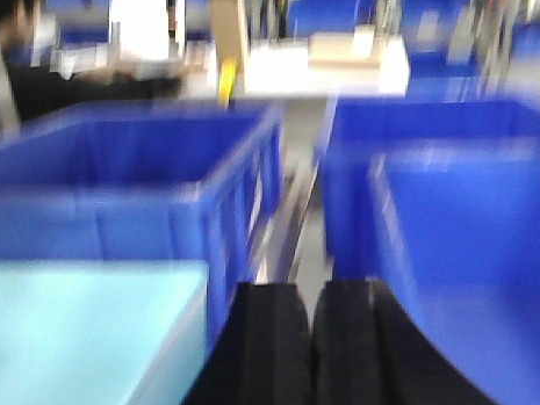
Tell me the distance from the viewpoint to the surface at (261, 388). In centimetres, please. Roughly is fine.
9 cm
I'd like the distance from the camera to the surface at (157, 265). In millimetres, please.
517 mm
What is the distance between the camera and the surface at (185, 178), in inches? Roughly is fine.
37 in
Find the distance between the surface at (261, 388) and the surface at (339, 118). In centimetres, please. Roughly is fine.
100 cm
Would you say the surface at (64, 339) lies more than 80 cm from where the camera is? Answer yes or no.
no
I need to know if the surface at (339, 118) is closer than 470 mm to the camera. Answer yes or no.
no
